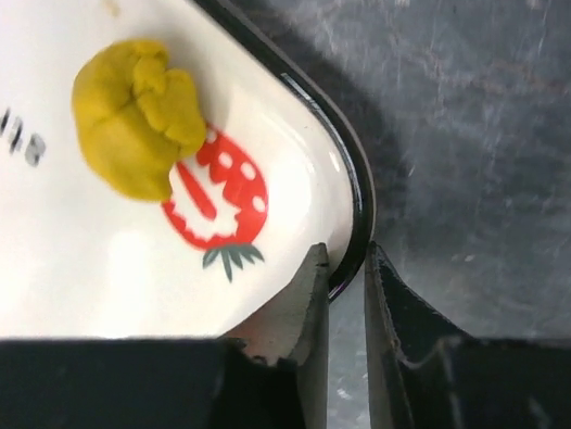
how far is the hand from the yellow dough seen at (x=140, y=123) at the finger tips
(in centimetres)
Approx. 7.6 centimetres
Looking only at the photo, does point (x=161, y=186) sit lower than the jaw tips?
No
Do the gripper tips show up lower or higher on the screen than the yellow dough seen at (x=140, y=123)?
Lower
